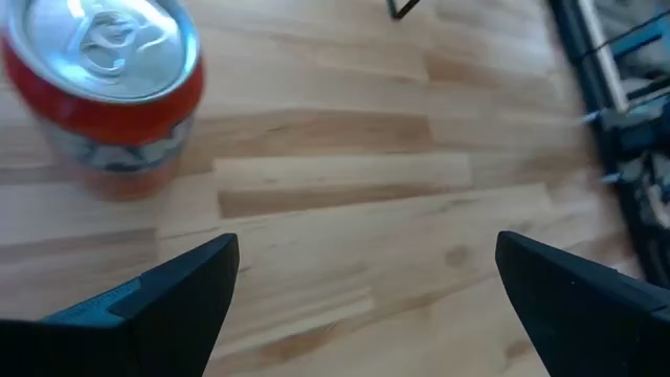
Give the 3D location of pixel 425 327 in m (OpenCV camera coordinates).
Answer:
(0.078, 0.121, 0.301)

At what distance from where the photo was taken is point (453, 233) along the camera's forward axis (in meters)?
0.35

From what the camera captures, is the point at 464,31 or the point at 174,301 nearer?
the point at 174,301

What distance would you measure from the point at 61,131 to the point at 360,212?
0.22 metres

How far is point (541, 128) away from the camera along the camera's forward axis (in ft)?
1.60

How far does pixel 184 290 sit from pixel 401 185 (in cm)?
26.9

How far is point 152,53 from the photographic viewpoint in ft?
0.40

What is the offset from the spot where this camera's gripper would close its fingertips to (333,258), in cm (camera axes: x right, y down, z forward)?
(-1.4, 3.4, 16.3)

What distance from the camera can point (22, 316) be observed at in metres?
0.17

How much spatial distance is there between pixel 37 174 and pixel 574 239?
571 millimetres

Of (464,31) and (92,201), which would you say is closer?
(92,201)

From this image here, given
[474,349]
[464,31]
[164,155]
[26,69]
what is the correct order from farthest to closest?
[464,31], [474,349], [164,155], [26,69]

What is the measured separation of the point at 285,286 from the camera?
24.7cm

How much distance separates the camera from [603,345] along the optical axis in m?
0.07

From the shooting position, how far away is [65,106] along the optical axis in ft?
0.36

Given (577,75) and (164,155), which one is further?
(577,75)

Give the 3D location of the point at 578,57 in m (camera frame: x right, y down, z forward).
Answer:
(0.421, -0.235, 0.587)

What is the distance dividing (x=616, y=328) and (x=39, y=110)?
0.17 m

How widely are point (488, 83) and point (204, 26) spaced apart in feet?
1.16

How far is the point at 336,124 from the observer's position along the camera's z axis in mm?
306

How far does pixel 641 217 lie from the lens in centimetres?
53.1

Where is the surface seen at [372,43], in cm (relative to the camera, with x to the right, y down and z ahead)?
(3.6, -15.5, 35.4)

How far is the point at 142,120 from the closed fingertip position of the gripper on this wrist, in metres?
0.09

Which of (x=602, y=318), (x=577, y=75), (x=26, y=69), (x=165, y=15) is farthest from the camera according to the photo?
(x=577, y=75)

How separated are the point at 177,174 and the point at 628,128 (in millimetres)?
672

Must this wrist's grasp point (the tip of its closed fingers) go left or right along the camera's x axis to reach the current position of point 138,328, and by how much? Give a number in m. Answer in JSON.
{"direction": "left", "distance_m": 0.047}

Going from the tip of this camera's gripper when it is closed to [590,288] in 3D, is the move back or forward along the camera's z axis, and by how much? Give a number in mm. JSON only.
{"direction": "back", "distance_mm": 39}
